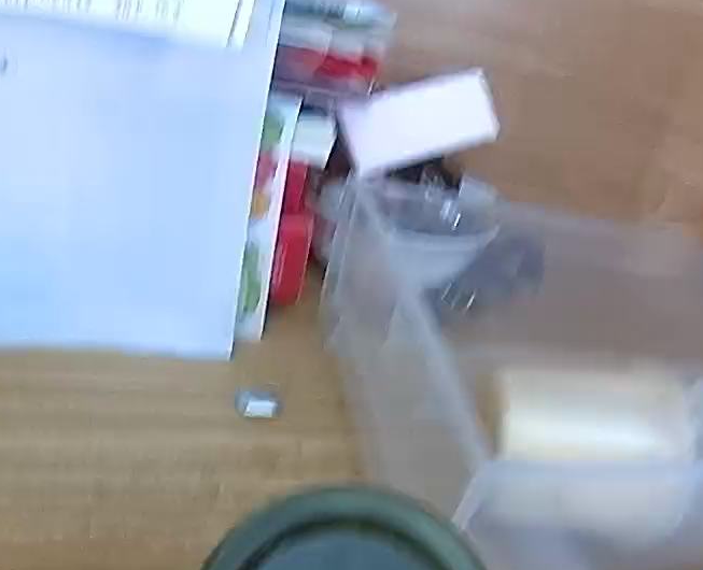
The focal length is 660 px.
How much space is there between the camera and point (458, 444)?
5.94 inches

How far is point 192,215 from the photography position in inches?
9.32

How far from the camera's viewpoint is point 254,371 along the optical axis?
0.879ft

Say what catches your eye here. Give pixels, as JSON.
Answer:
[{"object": "clear plastic bin", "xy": [641, 426]}]

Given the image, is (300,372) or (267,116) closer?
(267,116)

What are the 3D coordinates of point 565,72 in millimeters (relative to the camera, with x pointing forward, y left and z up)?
(343, -117, 123)

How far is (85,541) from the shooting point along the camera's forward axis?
0.181 metres

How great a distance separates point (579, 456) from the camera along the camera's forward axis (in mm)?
186

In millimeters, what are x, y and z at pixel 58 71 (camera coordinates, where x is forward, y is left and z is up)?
(200, 95, 76)

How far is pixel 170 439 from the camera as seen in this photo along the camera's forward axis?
0.738 ft

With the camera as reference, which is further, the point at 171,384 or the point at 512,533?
the point at 171,384

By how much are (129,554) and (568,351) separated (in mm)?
239

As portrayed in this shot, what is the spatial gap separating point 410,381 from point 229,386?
0.310ft

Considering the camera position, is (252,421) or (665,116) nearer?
(252,421)

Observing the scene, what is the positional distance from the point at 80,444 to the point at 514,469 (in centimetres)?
15.1

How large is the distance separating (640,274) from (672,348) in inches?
2.64

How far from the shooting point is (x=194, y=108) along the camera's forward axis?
21.4 cm

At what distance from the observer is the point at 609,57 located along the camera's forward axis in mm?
344
